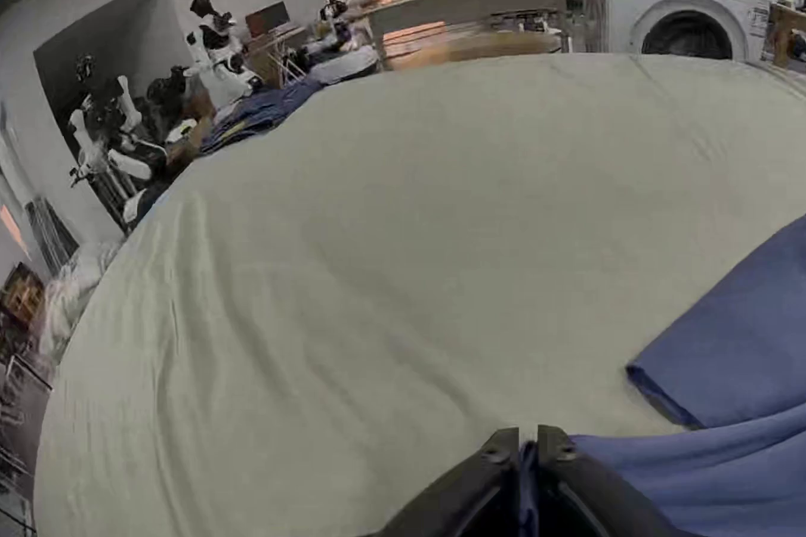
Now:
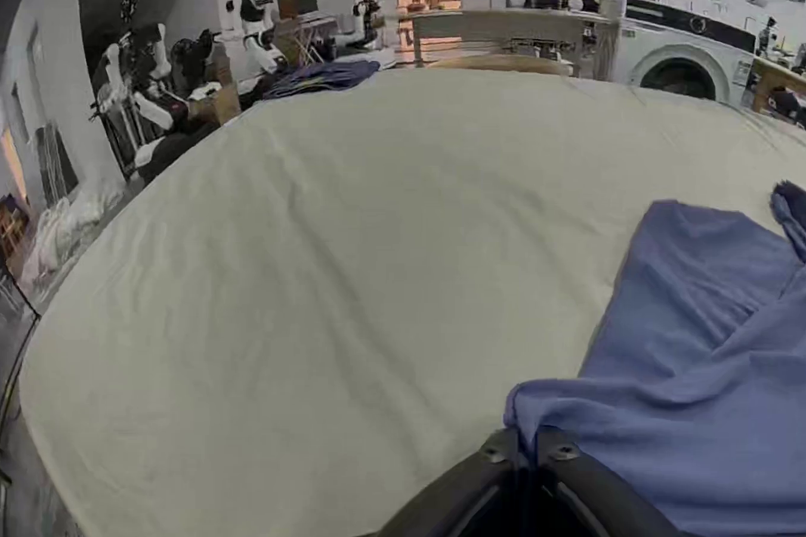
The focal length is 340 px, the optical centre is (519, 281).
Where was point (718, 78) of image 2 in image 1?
[733, 30]
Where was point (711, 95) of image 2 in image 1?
[727, 50]
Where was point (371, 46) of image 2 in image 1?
[347, 48]
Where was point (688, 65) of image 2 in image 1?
[695, 18]
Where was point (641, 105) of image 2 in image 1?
[652, 84]
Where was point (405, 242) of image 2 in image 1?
[270, 498]
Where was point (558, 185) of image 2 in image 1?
[516, 326]
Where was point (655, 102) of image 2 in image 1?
[670, 76]
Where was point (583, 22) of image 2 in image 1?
out of view
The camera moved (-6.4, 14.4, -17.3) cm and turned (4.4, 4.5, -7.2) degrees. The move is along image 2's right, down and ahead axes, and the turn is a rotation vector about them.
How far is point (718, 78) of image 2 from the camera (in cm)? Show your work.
In image 1: (733, 30)
Lens distortion: too large to triangulate
Depth by eye ~ 109.1 cm
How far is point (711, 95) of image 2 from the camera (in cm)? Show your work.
In image 1: (727, 50)
Lens distortion: too large to triangulate
Depth by eye ~ 116.2 cm
